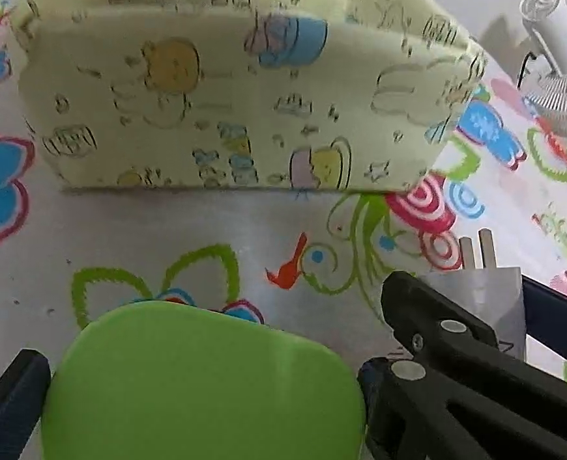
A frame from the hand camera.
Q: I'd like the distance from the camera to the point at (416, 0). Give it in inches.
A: Roughly 7.5 inches from the viewpoint.
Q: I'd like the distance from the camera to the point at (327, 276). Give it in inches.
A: Roughly 7.4 inches from the viewpoint.
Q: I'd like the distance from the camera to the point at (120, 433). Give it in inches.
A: Roughly 3.5 inches from the viewpoint.
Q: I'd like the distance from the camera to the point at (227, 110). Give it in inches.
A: Roughly 5.9 inches from the viewpoint.
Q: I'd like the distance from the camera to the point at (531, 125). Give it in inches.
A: Roughly 13.2 inches from the viewpoint.
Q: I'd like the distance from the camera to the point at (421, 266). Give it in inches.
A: Roughly 8.1 inches from the viewpoint.
